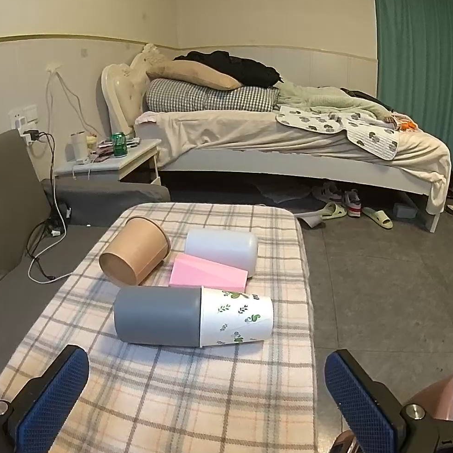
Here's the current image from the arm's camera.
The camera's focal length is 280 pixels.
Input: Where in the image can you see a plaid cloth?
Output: [189, 409]
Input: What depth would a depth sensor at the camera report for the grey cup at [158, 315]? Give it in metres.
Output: 0.304
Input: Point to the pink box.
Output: [208, 274]
